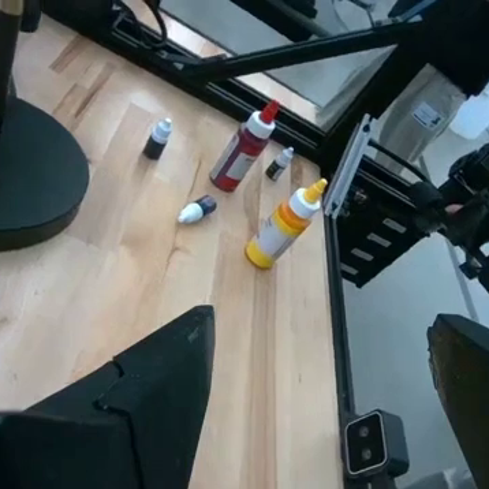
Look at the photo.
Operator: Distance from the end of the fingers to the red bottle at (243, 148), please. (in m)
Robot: About 0.386 m from the red bottle at (243, 148).
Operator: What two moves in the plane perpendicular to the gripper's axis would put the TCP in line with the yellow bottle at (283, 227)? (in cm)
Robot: Shift 1.4 cm to the left and 7.0 cm down.
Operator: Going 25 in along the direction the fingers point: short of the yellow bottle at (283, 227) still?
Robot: no
